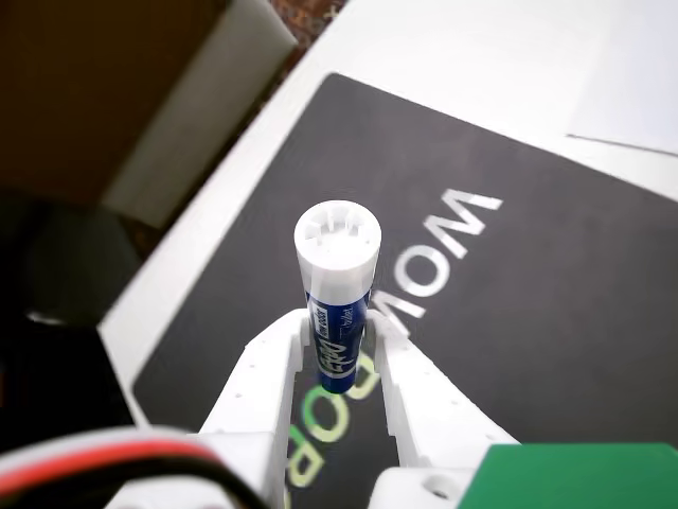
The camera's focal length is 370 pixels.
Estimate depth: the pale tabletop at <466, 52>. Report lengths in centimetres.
The depth of the pale tabletop at <466, 52> is 31.0 cm.
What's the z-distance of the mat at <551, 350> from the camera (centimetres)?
The mat at <551, 350> appears at a camera distance of 22.5 cm.
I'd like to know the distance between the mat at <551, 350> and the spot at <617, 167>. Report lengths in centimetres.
The real-world distance between the mat at <551, 350> and the spot at <617, 167> is approximately 12.6 cm.
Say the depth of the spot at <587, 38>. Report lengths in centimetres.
The spot at <587, 38> sits 26.5 cm from the camera.
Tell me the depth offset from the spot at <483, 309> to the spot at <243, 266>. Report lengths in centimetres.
The camera's distance to the spot at <243, 266> is greater than its distance to the spot at <483, 309> by 11.0 cm.
